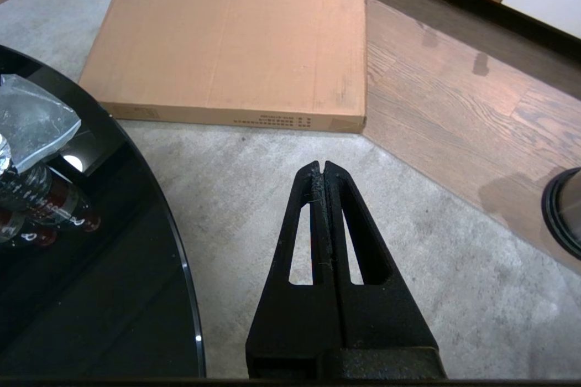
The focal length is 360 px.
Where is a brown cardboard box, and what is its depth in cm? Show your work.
Pixel: (240, 57)
Edges: (87, 60), (365, 60)
Apparent size = 365 - 87 = 278 px
Actual size ~ 69.8 cm
Depth = focal length * actual size / apparent size = 360 * 69.8 / 278 = 90.4 cm
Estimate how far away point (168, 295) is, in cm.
31.6
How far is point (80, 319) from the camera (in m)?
0.313
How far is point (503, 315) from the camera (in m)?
0.715
